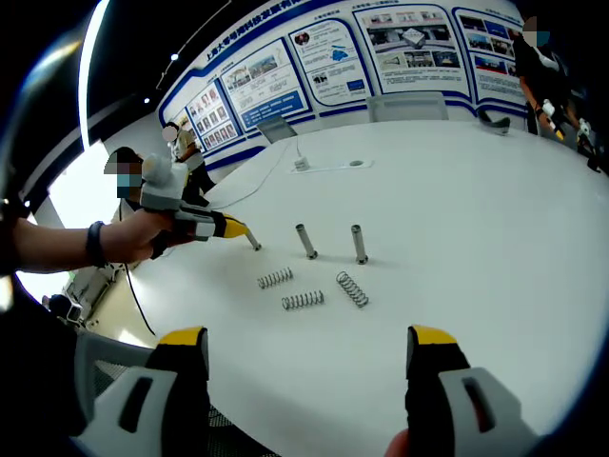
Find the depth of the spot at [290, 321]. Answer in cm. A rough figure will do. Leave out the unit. 23
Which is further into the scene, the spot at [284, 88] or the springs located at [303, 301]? spot at [284, 88]
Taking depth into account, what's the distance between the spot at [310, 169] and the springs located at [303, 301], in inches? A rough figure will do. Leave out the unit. 17
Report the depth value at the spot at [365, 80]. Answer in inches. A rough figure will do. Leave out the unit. 60
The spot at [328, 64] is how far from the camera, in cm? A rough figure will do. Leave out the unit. 153
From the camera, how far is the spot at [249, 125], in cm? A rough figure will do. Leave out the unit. 248
